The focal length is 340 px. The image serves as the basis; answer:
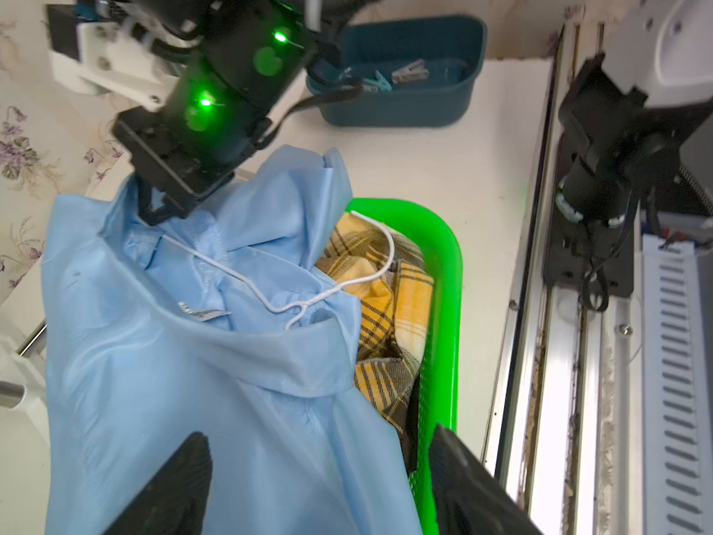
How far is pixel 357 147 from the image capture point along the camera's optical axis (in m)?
0.50

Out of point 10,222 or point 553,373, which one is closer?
point 553,373

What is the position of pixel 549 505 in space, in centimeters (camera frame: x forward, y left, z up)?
(28.8, -14.8, -17.2)

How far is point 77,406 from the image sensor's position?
203mm

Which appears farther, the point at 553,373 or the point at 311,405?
the point at 553,373

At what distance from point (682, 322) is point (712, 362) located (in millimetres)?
33

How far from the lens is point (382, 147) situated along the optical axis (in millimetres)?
495

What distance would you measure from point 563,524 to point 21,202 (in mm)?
803

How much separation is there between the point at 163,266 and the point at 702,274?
0.48 meters

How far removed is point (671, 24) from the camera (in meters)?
0.21

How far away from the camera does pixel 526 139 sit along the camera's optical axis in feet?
1.50

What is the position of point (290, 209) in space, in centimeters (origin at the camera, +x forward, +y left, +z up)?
(27.9, 5.6, 4.5)

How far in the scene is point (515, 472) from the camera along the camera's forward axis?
0.990ft

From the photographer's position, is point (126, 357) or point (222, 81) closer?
point (222, 81)

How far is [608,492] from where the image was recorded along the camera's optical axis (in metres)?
0.29

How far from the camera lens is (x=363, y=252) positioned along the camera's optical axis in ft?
1.04

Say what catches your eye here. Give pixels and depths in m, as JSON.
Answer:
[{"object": "teal bin", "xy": [409, 107], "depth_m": 0.466}]

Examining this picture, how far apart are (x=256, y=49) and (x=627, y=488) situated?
38.4 centimetres
